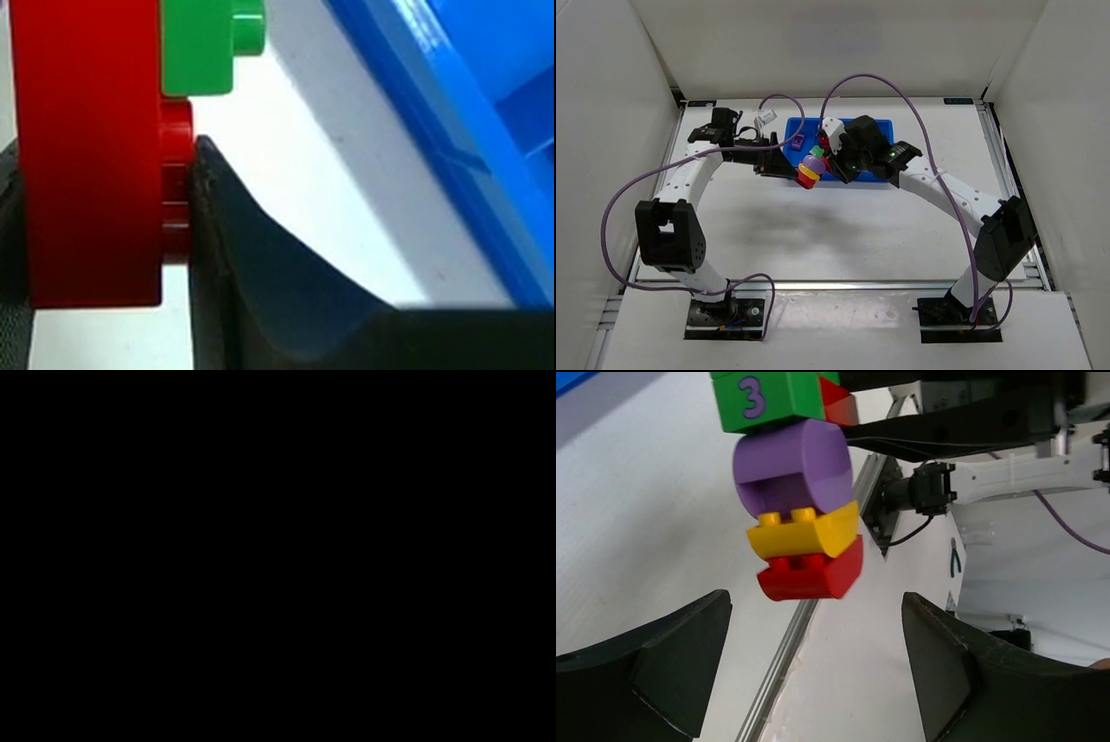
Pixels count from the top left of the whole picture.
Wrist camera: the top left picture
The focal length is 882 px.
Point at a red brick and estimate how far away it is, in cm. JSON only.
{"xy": [88, 68], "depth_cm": 11.3}
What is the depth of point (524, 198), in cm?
24.8
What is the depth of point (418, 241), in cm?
33.5
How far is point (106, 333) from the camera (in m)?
0.331
